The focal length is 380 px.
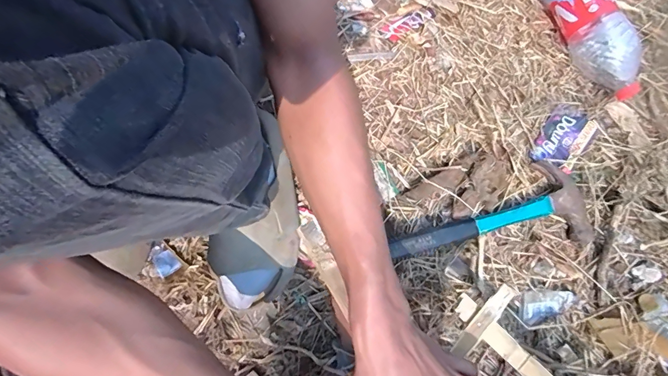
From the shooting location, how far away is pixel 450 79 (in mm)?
556

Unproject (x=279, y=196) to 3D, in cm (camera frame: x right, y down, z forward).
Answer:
(-6.9, 1.0, 50.1)

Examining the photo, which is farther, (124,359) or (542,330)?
(542,330)

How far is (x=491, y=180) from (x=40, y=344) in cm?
50.2

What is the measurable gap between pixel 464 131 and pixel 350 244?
323 millimetres

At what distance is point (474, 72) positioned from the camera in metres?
0.563

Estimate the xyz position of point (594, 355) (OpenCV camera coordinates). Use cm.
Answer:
(34.1, 21.7, 46.8)

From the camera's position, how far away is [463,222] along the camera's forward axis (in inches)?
19.51

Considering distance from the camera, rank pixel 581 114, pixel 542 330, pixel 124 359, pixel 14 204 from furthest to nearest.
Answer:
pixel 581 114, pixel 542 330, pixel 124 359, pixel 14 204

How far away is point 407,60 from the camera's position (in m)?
0.560

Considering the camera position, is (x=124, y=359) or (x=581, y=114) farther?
(x=581, y=114)

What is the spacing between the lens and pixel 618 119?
22.53 inches

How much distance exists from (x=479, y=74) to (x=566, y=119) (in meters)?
0.150

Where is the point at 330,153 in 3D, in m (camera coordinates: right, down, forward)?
(-0.001, -0.029, 0.306)

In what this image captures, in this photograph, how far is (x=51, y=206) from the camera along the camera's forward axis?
0.336ft

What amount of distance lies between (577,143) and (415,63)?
0.277 metres

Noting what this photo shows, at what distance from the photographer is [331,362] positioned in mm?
482

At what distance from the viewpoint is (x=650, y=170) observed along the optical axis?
517mm

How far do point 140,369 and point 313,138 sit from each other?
21.1 centimetres

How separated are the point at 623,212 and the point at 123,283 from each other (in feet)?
1.971

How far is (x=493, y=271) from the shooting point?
0.498 metres

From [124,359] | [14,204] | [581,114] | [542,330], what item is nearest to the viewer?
[14,204]

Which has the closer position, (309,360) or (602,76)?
(309,360)
